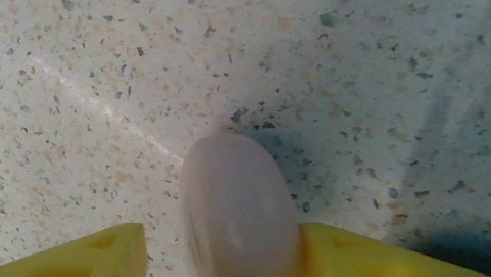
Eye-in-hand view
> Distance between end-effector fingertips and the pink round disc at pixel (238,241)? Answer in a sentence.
The pink round disc at pixel (238,241) is located 1.8 cm from the end effector's fingertips.
